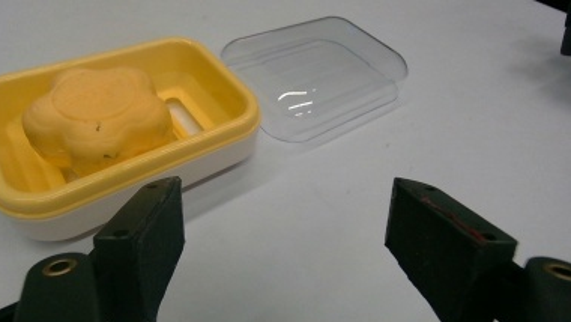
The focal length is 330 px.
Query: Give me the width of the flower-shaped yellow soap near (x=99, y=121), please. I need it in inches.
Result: Approximately 2.4 inches.
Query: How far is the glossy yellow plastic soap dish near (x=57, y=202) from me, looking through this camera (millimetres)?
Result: Somewhere near 129 millimetres.
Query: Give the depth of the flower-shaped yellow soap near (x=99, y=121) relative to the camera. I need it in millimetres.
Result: Its depth is about 142 millimetres.
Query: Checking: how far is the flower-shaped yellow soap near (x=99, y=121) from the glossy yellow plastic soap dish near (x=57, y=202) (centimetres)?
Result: The distance is about 3.8 centimetres.
